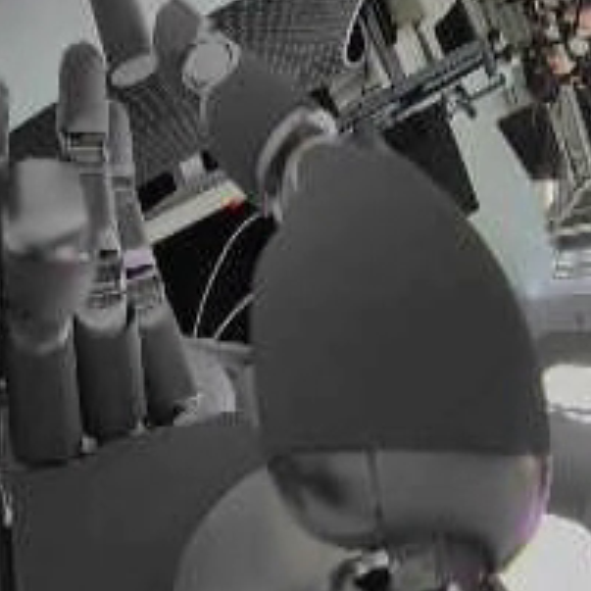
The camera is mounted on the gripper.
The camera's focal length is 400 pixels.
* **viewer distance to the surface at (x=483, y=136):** 2.7 metres
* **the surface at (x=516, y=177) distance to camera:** 2.8 metres
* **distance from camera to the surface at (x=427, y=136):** 1.2 metres
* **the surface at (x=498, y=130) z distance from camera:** 2.7 metres
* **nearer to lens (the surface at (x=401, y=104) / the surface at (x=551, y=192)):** The surface at (x=401, y=104)
